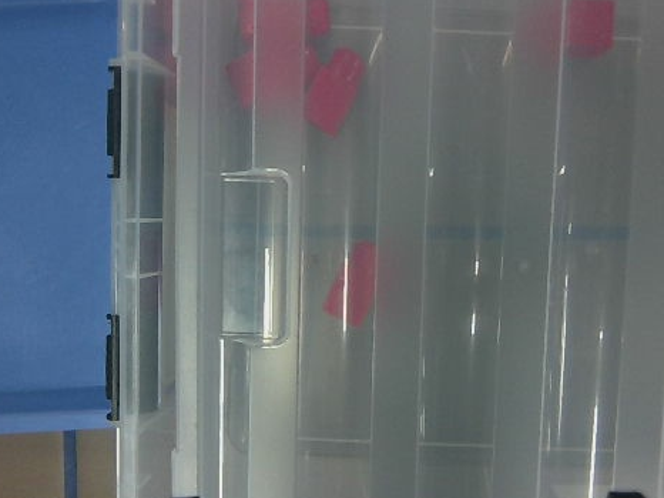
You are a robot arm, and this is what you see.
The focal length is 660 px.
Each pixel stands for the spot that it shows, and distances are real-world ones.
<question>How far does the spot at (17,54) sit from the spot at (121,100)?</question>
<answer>around 24 cm</answer>
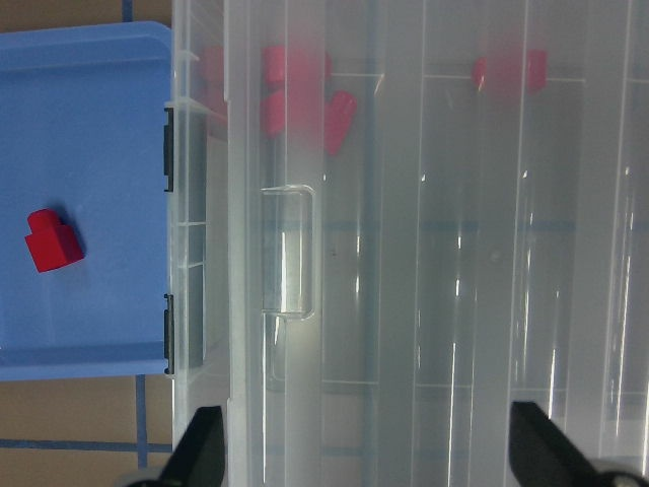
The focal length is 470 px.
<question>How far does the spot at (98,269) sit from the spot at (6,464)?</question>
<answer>around 24 cm</answer>
